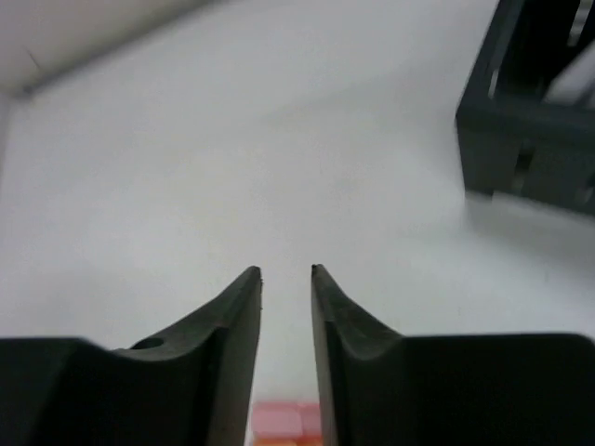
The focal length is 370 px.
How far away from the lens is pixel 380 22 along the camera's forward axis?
1.080 feet

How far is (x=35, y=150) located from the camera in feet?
1.795

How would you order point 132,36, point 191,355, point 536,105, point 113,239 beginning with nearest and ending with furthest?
point 191,355 < point 536,105 < point 113,239 < point 132,36

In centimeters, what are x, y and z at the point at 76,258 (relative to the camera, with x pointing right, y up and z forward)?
(-27.9, -4.2, 45.7)

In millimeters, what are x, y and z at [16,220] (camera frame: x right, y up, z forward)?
(-418, 7, 536)

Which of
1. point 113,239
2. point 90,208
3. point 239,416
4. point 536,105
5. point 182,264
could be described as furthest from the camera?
point 90,208

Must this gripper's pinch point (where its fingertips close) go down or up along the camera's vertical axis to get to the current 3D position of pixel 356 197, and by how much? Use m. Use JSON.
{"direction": "up", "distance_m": 0.043}

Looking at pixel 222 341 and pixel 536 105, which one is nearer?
pixel 222 341

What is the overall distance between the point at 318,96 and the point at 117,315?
31.9 cm

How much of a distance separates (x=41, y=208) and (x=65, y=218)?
63 mm

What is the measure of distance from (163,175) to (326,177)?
202 millimetres

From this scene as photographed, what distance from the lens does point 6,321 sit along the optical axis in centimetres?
49.9

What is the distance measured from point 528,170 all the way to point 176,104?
37.2cm

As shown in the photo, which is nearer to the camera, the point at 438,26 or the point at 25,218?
the point at 438,26

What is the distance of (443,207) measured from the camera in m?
0.275

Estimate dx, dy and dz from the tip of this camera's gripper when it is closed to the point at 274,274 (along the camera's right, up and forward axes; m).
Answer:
(-0.017, -0.024, 0.179)

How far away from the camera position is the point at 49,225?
49.6cm

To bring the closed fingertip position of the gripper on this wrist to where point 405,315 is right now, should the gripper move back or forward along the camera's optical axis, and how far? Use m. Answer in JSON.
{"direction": "forward", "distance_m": 0.124}

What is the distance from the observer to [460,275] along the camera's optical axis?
0.262 meters

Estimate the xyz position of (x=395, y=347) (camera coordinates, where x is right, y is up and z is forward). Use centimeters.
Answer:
(0.9, -1.2, 3.5)

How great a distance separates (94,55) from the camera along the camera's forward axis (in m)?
0.529

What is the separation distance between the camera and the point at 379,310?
0.283 m

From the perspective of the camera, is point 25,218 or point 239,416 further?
point 25,218

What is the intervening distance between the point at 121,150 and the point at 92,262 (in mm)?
142

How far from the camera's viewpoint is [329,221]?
31.5 centimetres

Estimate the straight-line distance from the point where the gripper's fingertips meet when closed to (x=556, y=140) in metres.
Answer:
0.125

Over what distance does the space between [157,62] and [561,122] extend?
457 mm
